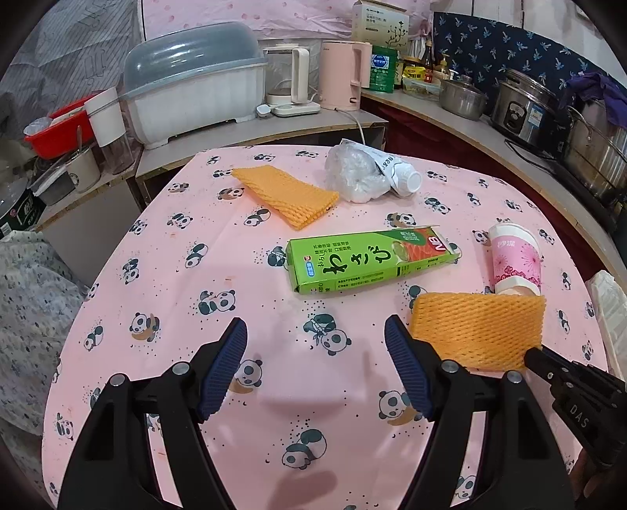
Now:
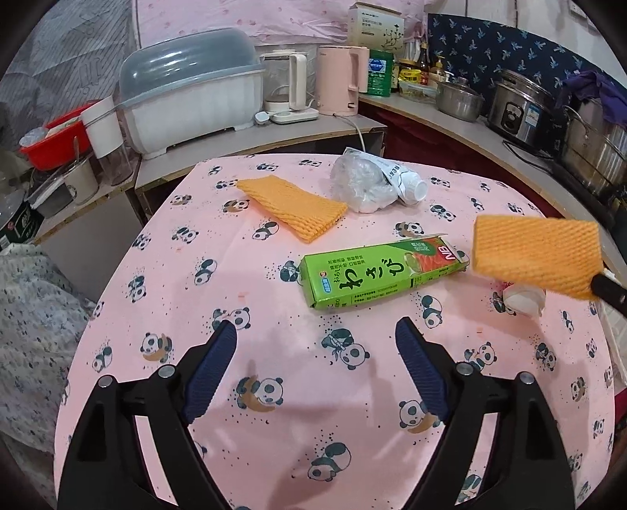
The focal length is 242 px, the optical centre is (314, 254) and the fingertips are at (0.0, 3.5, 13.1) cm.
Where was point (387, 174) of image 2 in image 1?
[380, 165]
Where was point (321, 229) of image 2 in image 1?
[311, 216]
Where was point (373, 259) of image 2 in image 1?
[359, 246]
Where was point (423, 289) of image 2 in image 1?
[411, 279]
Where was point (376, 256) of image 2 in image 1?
[362, 243]
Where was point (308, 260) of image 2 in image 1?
[294, 244]
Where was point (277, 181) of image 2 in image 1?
[272, 170]
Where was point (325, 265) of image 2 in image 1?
[310, 250]
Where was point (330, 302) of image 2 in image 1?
[313, 286]
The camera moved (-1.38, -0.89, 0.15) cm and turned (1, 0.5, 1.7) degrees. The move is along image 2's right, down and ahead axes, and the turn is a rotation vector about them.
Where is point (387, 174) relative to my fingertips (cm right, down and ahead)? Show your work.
Same point in image 1: (380, 165)
Lens distortion: too large to triangulate
Depth by eye ≈ 27.4 cm
Right of the camera ≈ 9.0 cm
Down from the camera ≈ -9.8 cm
Offset = (right, down, depth) - fingertips = (9.0, -9.8, 27.4) - (0.0, 3.5, 13.1) = (9.0, -13.3, 14.3) cm
Would closing now pinch that exact spot? no
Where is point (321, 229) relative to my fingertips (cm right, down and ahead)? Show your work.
Same point in image 1: (311, 216)
Lens distortion: small
With the camera's turn undone = (311, 216) rotated by (-1, -0.5, -1.7) degrees = (308, 220)
Disparity in x = 308 - 321 = -13 px
Pixels from centre = 308 - 314 = -6 px
Depth = (focal length · move right - pixels from centre · move ahead) / disparity = (242 · (-1.38) - (-6) · 0.15) / (-13) = (-333.96 - (-0.9)) / (-13) = -333.06 / (-13) = 25.6 cm
Right of the camera = (x - centre x) · depth / focal length = (321 - 314) · 25.6 / 242 = 0.7 cm
Down from the camera = (y - centre y) · depth / focal length = (229 - 254) · 25.6 / 242 = -2.6 cm
Offset = (right, down, depth) - fingertips = (0.7, -2.6, 25.6) - (0.0, 3.5, 13.1) = (0.7, -6.1, 12.5) cm
Would closing now pinch that exact spot? no
